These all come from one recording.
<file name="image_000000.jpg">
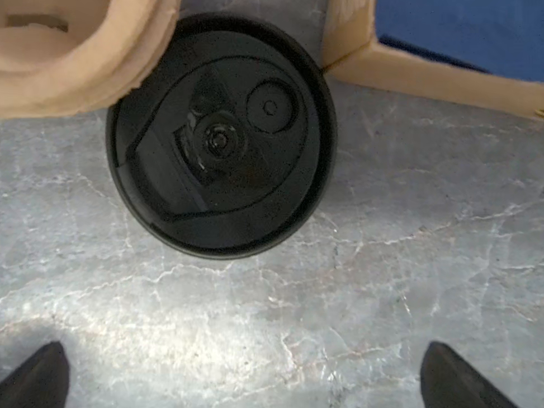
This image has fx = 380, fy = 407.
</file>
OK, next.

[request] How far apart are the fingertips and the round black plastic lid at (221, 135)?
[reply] 3 inches.
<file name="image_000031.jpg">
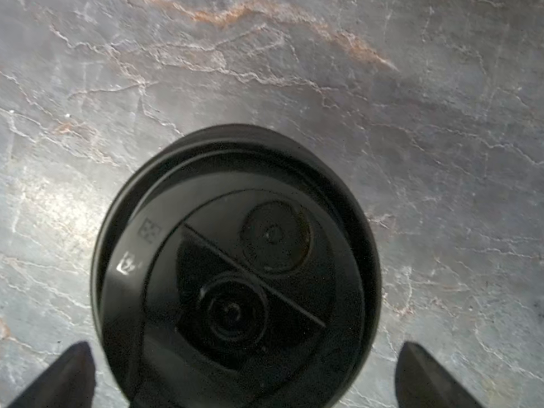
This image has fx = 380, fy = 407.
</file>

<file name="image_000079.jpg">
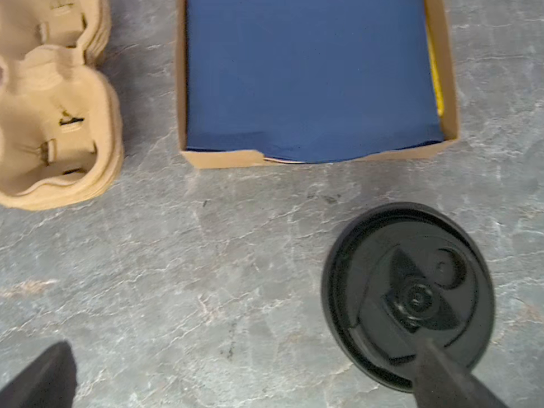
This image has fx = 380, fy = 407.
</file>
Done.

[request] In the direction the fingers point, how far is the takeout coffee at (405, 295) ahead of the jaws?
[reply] 3 inches.
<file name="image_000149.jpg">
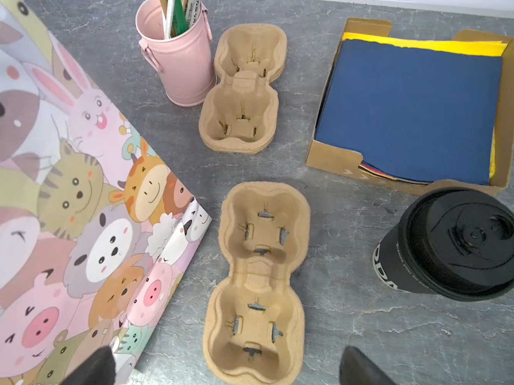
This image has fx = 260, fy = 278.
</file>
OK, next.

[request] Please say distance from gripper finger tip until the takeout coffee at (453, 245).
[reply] 8 inches.
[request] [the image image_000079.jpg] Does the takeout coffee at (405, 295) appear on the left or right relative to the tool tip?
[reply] Right.
